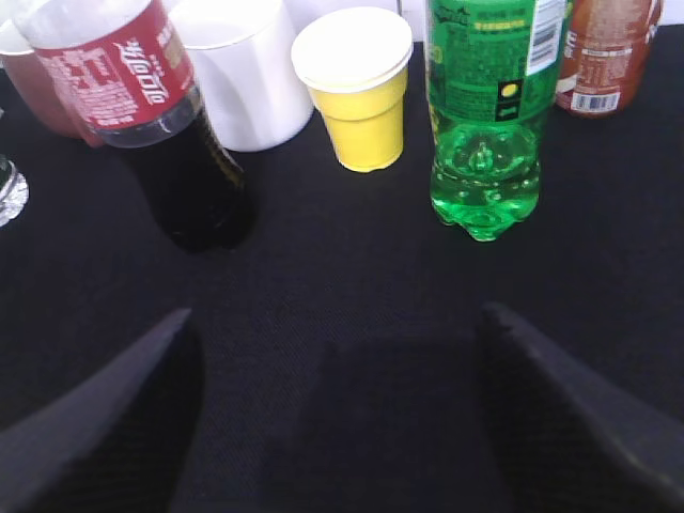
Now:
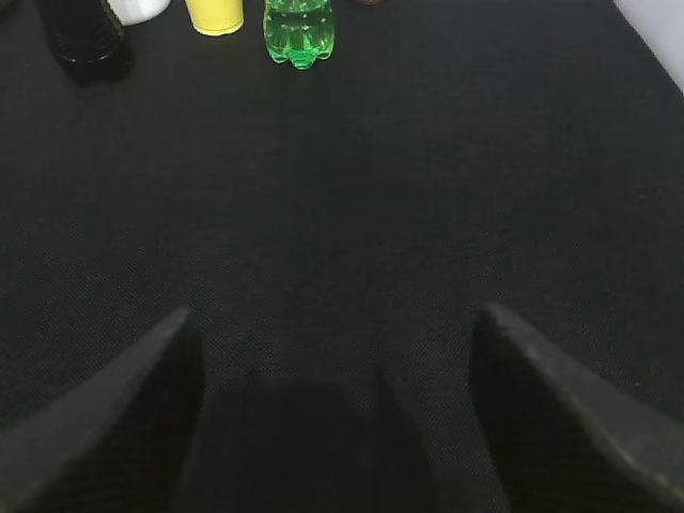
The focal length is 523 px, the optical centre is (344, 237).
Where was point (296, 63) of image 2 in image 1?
[476, 232]
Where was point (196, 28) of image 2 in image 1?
[340, 161]
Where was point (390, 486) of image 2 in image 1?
out of view
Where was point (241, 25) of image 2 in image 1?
[399, 154]
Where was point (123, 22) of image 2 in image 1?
[250, 150]
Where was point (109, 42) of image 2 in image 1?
[223, 203]
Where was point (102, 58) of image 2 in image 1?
[214, 223]
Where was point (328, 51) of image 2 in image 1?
[526, 215]
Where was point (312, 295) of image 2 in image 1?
out of view
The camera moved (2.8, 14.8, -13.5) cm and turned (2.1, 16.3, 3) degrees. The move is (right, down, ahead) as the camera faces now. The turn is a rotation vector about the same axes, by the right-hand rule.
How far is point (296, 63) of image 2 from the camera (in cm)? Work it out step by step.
In image 1: (476, 232)
Lens distortion: small
With the camera's turn undone = (476, 232) rotated by (-2.1, -16.3, -3) degrees = (325, 248)
Shift in y = 248 - 63 = 185 px
Pixels from centre = 248 - 237 = 11 px
Depth = (focal length * move down - pixels from centre * move ahead) / shift = (523 * 14.8 - 11 * (-13.5)) / 185 = (7740.4 - (-148.5)) / 185 = 7888.9 / 185 = 42.6 cm
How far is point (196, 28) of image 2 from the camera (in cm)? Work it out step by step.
In image 1: (340, 161)
Lens distortion: small
With the camera's turn undone = (340, 161) rotated by (-2.1, -16.3, -3) degrees = (183, 182)
Shift in y = 182 - 28 = 154 px
Pixels from centre = 182 - 237 = -55 px
Depth = (focal length * move down - pixels from centre * move ahead) / shift = (523 * 14.8 - (-55) * (-13.5)) / 154 = (7740.4 - 742.5) / 154 = 6997.9 / 154 = 45.4 cm
